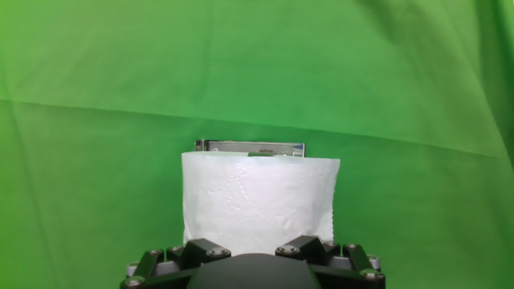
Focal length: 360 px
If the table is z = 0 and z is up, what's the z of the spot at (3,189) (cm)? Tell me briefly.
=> Its height is 0.0 centimeters.
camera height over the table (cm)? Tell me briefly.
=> It's 33.8 centimeters up.
